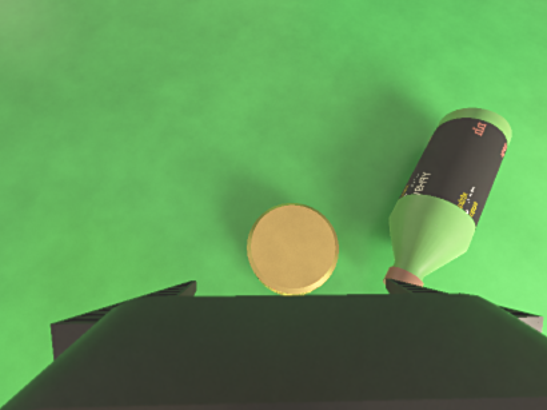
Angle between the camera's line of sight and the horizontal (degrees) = 69
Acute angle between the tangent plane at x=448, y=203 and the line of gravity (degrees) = 84
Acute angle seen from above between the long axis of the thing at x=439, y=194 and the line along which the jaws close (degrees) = 56
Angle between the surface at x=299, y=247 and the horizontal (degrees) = 0
